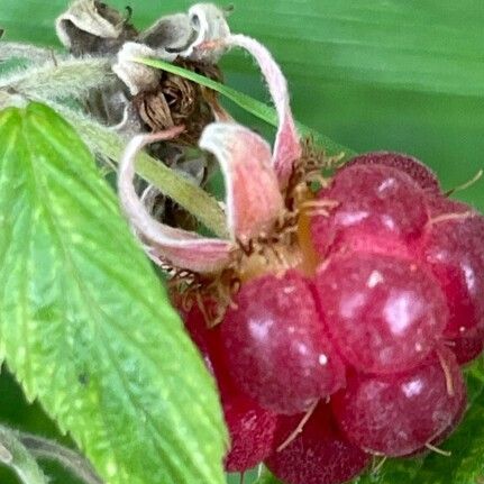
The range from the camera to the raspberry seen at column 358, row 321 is 2.4 inches.
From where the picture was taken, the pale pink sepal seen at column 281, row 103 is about 2.5 inches away.
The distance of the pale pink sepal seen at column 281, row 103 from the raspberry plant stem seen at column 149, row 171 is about 0.2 inches.
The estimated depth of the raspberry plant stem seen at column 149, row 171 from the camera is 2.5 inches.
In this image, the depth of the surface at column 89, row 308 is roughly 2.3 inches.
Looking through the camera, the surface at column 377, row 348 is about 2.4 inches away.
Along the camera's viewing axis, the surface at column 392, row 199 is 2.4 inches out.
